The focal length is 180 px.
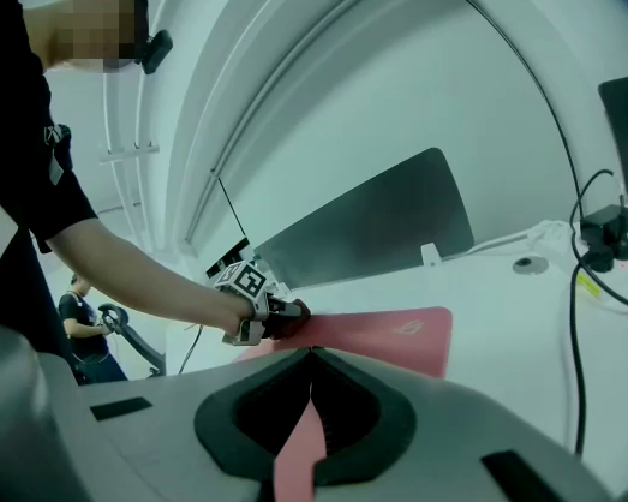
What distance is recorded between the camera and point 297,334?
407mm

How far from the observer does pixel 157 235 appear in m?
2.367

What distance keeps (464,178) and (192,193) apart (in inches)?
77.96

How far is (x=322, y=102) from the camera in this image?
2.150 feet

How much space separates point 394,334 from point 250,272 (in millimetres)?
283

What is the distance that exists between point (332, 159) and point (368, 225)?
0.432m

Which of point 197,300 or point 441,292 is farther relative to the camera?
point 441,292

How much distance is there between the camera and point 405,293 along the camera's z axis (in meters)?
0.351

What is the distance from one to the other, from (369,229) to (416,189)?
6.13 inches

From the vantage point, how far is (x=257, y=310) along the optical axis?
0.325m

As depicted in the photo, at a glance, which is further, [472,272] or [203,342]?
[203,342]

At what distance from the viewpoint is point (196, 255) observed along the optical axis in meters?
2.577

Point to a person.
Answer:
(85, 320)

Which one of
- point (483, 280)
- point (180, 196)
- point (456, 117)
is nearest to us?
point (483, 280)

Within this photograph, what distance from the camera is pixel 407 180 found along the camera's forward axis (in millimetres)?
364

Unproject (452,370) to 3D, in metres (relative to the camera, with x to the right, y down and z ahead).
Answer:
(0.153, 0.131, 0.149)

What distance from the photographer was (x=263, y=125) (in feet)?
2.916

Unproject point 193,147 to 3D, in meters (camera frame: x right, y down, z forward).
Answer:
(-0.850, -0.744, 1.059)
